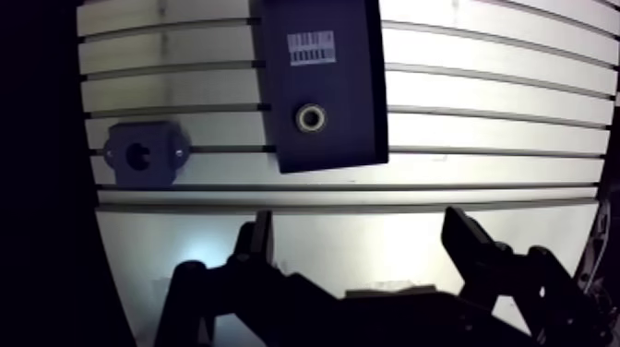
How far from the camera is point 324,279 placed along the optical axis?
0.473 metres

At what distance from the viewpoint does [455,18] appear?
0.364 m

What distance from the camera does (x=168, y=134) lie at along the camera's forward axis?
392 millimetres

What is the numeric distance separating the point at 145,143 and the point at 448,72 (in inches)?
14.79

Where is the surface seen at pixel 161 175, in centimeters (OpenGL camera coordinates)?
(-16.1, 0.2, -40.4)

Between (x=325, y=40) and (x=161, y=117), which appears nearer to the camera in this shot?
(x=325, y=40)

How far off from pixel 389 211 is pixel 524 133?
0.224 metres

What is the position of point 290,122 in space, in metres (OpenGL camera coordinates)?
(-0.007, 0.062, -0.401)

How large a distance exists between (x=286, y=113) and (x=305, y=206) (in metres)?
0.121

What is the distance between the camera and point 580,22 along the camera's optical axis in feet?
1.173

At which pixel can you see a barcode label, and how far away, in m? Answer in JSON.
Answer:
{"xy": [312, 47], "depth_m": 0.372}

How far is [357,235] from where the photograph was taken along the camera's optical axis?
17.70 inches

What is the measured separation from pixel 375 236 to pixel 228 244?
19.3cm

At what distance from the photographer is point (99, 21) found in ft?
1.175

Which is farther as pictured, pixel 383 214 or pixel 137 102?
pixel 383 214

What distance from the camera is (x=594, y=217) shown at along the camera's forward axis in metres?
0.462

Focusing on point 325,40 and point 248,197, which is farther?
point 248,197

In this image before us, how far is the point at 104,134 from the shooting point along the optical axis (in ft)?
1.342
